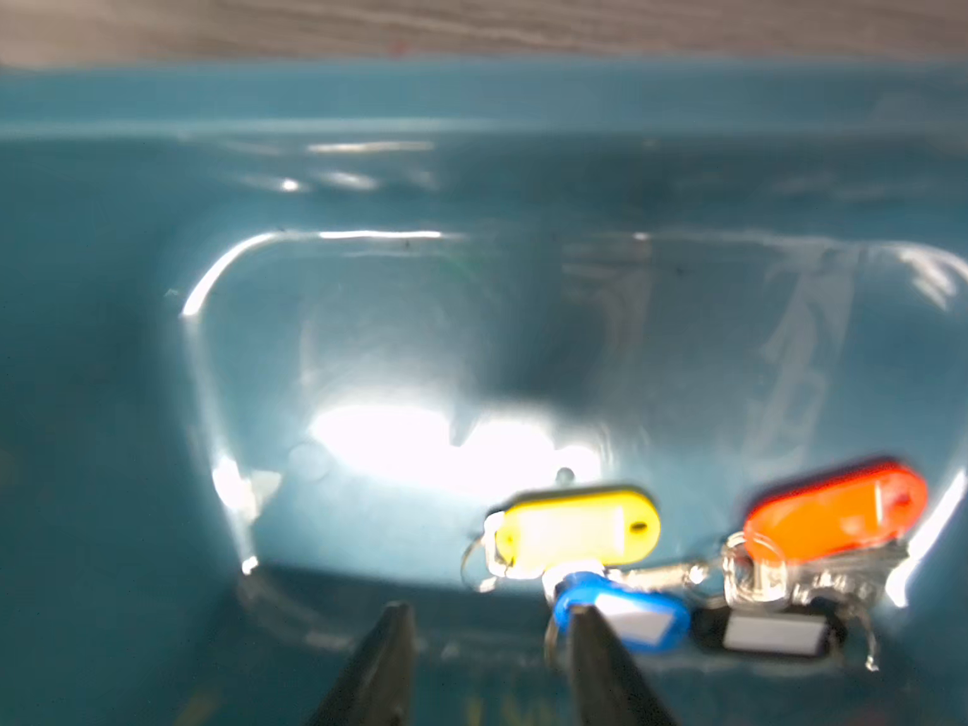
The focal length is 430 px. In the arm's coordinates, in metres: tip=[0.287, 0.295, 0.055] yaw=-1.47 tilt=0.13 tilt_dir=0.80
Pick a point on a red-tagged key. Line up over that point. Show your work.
Red-tagged key: pixel (833, 513)
Spot straight below the gripper: (516, 509)
Error right in the image ≈ 0.093 m
Error up in the image ≈ 0.004 m
Image right, in the arm's axes = (cos(yaw), sin(yaw)) = (cos(-1.47), sin(-1.47)) = (0.101, -0.995)
Image up, in the arm's axes = (-sin(yaw), cos(yaw)) = (0.995, 0.101)
Move = error right × image right + error up × image up = 0.093 × (0.101, -0.995) + 0.004 × (0.995, 0.101) = (0.013, -0.092) m
New position = tip + move = (0.287, 0.295) + (0.013, -0.092) = (0.300, 0.203) m
Length of the move = √(0.013² + (-0.092)²) = 0.093 m
Lined up before moving (within 0.02 m)? 0.093 ≥ 0.02, so no
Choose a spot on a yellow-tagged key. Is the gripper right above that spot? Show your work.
Yellow-tagged key: pixel (578, 524)
Spot straight below the gripper: (516, 509)
Error right in the image ≈ 0.020 m
Error up in the image ≈ -0.004 m
Image right, in the arm's axes = (cos(yaw), sin(yaw)) = (cos(-1.47), sin(-1.47)) = (0.101, -0.995)
Image up, in the arm's axes = (-sin(yaw), cos(yaw)) = (0.995, 0.101)
Move = error right × image right + error up × image up = 0.020 × (0.101, -0.995) + (-0.004) × (0.995, 0.101) = (-0.002, -0.020) m
New position = tip + move = (0.287, 0.295) + (-0.002, -0.020) = (0.285, 0.275) m
Length of the move = √((-0.002)² + (-0.020)²) = 0.02010 m
Lined up (within 0.02 m)? 0.02010 ≥ 0.02, so no
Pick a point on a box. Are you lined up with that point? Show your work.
Box: pixel (505, 197)
Spot straight below the gripper: (516, 509)
Error right in the image ≈ -0.004 m
Error up in the image ≈ 0.083 m
Image right, in the arm's axes = (cos(yaw), sin(yaw)) = (cos(-1.47), sin(-1.47)) = (0.101, -0.995)
Image up, in the arm's axes = (-sin(yaw), cos(yaw)) = (0.995, 0.101)
Move = error right × image right + error up × image up = -0.004 × (0.101, -0.995) + 0.083 × (0.995, 0.101) = (0.082, 0.012) m
New position = tip + move = (0.287, 0.295) + (0.082, 0.012) = (0.369, 0.307) m
Length of the move = √(0.082² + 0.012²) = 0.083 m
Lined up (within 0.02 m)? 0.083 ≥ 0.02, so no
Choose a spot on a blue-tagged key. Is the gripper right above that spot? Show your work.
Blue-tagged key: pixel (630, 610)
Spot straight below the gripper: (516, 509)
Error right in the image ≈ 0.038 m
Error up in the image ≈ -0.034 m
Image right, in the arm's axes = (cos(yaw), sin(yaw)) = (cos(-1.47), sin(-1.47)) = (0.101, -0.995)
Image up, in the arm's axes = (-sin(yaw), cos(yaw)) = (0.995, 0.101)
Move = error right × image right + error up × image up = 0.038 × (0.101, -0.995) + (-0.034) × (0.995, 0.101) = (-0.030, -0.041) m
New position = tip + move = (0.287, 0.295) + (-0.030, -0.041) = (0.257, 0.254) m
Length of the move = √((-0.030)² + (-0.041)²) = 0.051 m
Lined up (within 0.02 m)? 0.051 ≥ 0.02, so no
